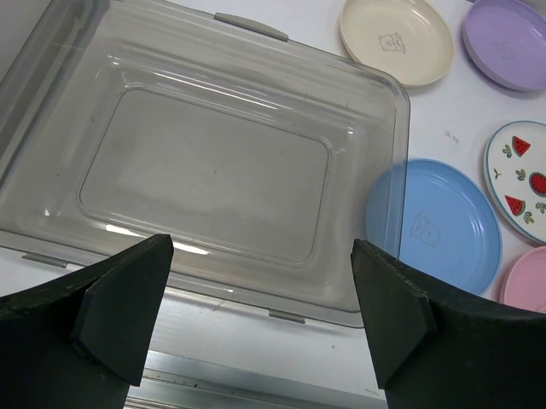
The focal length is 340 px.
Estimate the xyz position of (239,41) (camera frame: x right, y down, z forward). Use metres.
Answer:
(-0.041, -0.201, 0.402)

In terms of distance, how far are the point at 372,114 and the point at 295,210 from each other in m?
0.197

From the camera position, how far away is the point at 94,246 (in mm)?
374

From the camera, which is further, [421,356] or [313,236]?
[313,236]

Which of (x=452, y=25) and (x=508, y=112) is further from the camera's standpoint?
(x=452, y=25)

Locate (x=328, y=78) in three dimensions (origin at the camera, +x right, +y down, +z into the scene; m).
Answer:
(0.070, -0.163, 0.422)

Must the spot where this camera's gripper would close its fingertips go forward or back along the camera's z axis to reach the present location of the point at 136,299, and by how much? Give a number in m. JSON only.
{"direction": "back", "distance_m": 0.036}

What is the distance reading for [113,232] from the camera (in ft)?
1.255

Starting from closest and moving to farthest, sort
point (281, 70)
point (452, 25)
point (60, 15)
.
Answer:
point (60, 15) < point (281, 70) < point (452, 25)

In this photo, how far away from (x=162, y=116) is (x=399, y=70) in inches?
14.76

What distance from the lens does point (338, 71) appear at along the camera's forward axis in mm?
408

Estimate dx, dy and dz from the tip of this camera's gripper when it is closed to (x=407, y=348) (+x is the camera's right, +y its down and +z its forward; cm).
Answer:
(4.1, 2.0, -6.2)

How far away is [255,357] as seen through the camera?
37.3 centimetres

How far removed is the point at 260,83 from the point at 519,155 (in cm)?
42.4

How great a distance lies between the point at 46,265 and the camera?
0.359 meters

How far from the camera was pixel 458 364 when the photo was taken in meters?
0.065

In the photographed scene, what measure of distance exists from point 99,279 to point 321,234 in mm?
354

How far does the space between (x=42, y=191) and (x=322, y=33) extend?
17.90 inches

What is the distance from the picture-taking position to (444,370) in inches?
2.76

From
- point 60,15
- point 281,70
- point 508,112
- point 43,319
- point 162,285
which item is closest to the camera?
point 43,319

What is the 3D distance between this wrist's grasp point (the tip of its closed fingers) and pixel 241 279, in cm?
25.6

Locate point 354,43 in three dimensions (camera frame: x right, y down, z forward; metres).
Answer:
(0.130, -0.263, 0.532)

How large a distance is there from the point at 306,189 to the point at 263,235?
0.086 m

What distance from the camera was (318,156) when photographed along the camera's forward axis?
461 millimetres

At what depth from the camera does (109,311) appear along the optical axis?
3.74 inches

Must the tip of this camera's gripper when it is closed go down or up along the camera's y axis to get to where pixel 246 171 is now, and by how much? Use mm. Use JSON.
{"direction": "up", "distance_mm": 63}

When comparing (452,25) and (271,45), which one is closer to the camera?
(271,45)
